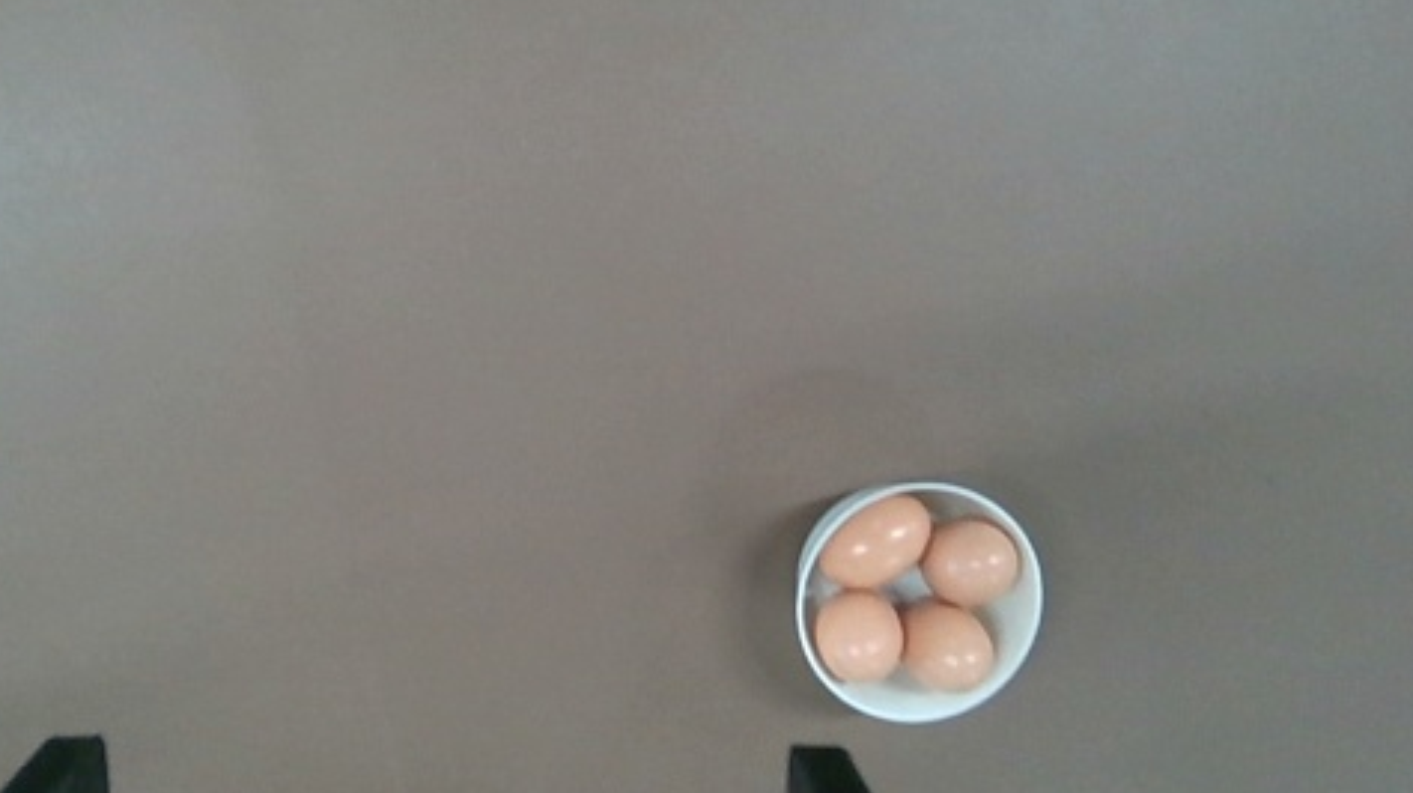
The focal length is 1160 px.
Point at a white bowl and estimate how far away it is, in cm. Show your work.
Location: (901, 702)
Edge pixels: (797, 603), (1041, 603)
Size in the image = 1041 - 797 = 244 px
True size: about 11.7 cm
Distance = focal length * true size / size in the image = 1160 * 11.7 / 244 = 55.6 cm
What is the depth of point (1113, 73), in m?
0.563
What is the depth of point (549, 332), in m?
0.575
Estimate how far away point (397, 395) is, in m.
0.578
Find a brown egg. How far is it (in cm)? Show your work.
Location: (949, 645)
Edge pixels: (904, 645), (991, 645)
Size in the image = 991 - 904 = 87 px
True size: about 3.9 cm
Distance = focal length * true size / size in the image = 1160 * 3.9 / 87 = 52.0 cm
